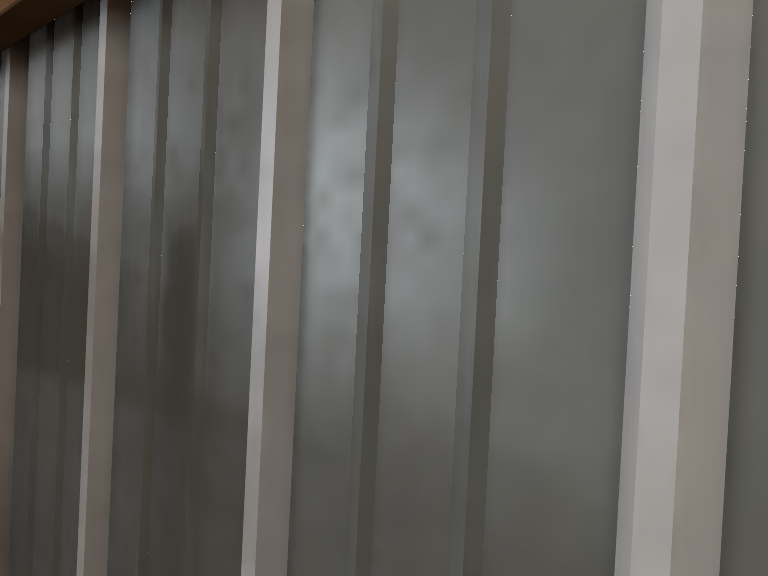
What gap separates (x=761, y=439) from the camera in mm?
226

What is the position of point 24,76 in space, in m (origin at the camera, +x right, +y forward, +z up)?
(-0.395, 0.719, 0.232)

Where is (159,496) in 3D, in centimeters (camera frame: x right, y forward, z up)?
(-17.4, 50.6, -16.1)

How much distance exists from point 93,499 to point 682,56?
0.551m

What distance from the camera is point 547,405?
28.2 centimetres

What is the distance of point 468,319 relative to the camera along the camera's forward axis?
0.309 m

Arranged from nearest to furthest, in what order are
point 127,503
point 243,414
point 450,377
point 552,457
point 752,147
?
1. point 752,147
2. point 552,457
3. point 450,377
4. point 243,414
5. point 127,503

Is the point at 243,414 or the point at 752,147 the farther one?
the point at 243,414

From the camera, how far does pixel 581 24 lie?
27.5 centimetres

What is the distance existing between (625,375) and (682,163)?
8.4cm

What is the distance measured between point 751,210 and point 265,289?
0.262 metres

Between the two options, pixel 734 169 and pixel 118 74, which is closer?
pixel 734 169

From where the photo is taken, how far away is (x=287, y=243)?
394 millimetres

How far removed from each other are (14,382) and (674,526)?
0.712 metres

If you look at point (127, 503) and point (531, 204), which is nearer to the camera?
point (531, 204)

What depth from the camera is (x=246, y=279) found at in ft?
1.424

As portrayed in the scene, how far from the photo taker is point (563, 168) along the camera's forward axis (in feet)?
0.917

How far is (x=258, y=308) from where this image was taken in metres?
0.400

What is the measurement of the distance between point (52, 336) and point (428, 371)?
48.5cm

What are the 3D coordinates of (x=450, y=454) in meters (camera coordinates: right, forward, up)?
(0.032, 0.317, -0.081)

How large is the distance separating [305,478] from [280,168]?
0.186 m

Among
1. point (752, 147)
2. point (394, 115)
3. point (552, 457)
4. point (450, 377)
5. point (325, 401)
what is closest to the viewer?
point (752, 147)

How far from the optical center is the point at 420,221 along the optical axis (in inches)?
13.11
